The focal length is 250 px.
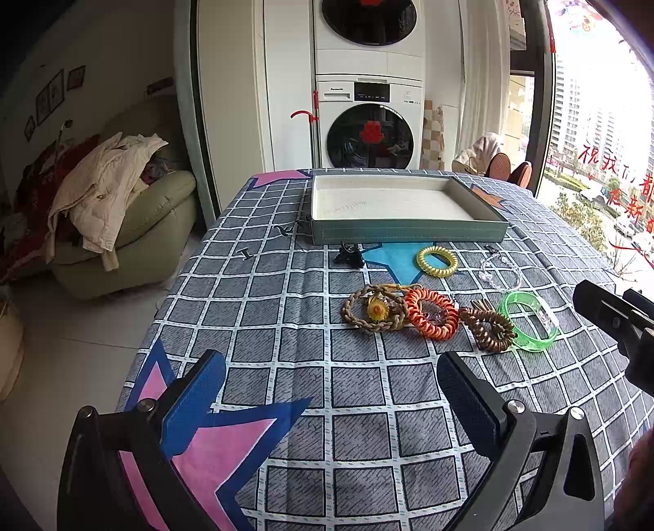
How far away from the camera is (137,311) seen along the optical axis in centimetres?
94.5

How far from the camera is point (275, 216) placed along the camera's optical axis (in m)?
0.390

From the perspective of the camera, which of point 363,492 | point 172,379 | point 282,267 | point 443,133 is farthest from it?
point 443,133

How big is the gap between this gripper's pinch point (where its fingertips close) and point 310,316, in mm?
96

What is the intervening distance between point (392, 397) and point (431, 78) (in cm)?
170.7

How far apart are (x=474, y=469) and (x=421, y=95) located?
5.053 feet

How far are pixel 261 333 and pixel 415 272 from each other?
175 mm

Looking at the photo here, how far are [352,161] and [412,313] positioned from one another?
1310 millimetres

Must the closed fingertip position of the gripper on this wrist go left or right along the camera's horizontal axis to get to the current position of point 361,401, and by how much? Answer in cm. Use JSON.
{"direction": "right", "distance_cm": 2.2}

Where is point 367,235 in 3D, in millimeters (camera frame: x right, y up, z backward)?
(47, 55, -309)

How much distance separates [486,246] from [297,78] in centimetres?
129.1

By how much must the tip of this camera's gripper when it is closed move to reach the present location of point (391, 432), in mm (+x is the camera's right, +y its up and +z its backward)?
(41, -66, -11)

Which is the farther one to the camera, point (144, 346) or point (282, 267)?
point (282, 267)

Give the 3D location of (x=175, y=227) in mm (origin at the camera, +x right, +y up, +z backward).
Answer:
(-631, 214, -880)

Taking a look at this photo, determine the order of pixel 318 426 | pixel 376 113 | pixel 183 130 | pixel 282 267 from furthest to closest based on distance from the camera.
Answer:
pixel 376 113 → pixel 183 130 → pixel 282 267 → pixel 318 426

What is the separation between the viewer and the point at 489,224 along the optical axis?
29.9 centimetres

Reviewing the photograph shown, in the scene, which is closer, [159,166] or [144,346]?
[144,346]

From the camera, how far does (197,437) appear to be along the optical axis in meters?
0.137

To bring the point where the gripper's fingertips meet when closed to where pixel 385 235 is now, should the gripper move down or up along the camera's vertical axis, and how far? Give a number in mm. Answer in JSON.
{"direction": "up", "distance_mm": 91}

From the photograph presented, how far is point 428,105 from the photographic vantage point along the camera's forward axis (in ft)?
3.738

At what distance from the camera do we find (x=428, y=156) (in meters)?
1.344

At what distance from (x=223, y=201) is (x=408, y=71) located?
120.8 centimetres

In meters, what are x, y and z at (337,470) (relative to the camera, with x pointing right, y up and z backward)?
(0.005, -0.118, -0.123)

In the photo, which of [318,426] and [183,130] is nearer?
[318,426]

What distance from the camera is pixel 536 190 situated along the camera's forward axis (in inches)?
36.78

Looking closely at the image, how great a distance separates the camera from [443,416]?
0.146 m

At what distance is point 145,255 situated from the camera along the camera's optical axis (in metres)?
0.846
